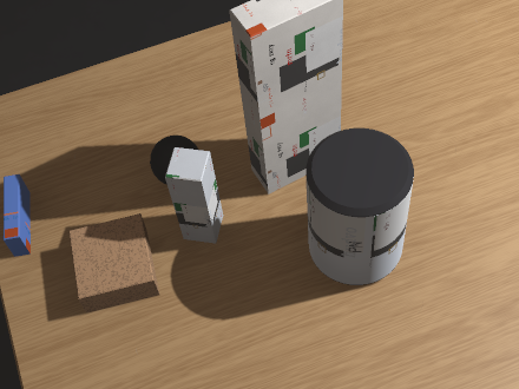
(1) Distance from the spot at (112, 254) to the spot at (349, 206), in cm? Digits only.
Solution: 19.9
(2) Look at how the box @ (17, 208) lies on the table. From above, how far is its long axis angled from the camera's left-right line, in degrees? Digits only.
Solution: 81
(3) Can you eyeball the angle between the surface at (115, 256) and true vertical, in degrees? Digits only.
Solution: 90
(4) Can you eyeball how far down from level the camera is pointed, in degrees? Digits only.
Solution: 57
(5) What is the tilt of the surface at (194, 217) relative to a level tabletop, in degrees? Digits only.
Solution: 90
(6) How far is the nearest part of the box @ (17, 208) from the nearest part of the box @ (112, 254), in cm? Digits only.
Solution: 3.8
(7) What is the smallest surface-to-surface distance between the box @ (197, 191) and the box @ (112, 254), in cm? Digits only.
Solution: 2.8
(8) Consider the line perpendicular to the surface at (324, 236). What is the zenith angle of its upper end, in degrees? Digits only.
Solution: 90
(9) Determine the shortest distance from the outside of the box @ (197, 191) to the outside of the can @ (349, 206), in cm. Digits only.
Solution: 7.4
